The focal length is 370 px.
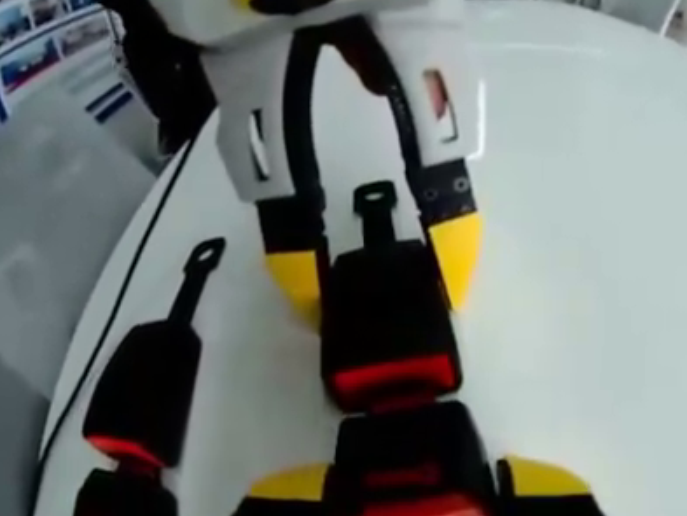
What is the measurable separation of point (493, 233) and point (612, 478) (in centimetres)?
14.0

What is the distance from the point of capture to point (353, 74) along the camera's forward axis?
1.564ft

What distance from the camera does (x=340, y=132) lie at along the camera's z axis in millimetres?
332

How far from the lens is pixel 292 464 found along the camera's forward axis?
13.0 centimetres

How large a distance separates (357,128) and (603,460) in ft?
1.039

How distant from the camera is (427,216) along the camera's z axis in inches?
5.23

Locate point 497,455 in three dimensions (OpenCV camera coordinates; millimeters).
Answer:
(54, 72, 112)

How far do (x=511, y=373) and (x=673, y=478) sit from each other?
8.6 centimetres

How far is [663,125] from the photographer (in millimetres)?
256

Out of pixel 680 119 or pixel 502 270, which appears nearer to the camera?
pixel 502 270

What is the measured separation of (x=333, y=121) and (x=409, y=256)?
24.3 cm

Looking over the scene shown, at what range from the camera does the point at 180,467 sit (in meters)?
0.139

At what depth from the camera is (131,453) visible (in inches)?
4.92

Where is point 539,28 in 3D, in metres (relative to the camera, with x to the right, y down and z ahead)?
(0.399, -0.530, 0.622)

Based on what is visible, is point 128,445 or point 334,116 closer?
point 128,445

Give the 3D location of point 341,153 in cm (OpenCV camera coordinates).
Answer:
(-0.3, -8.7, 30.0)

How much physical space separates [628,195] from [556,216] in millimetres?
66

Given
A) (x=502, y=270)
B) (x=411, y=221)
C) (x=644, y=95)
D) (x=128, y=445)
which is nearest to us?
(x=128, y=445)

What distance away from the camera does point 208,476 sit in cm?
13.4

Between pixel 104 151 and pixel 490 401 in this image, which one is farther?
pixel 104 151

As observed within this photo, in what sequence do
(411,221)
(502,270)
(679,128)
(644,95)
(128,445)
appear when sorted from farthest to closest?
(644,95) → (679,128) → (411,221) → (502,270) → (128,445)

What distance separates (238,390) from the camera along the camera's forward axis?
6.36 inches

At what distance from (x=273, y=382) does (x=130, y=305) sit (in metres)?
0.144
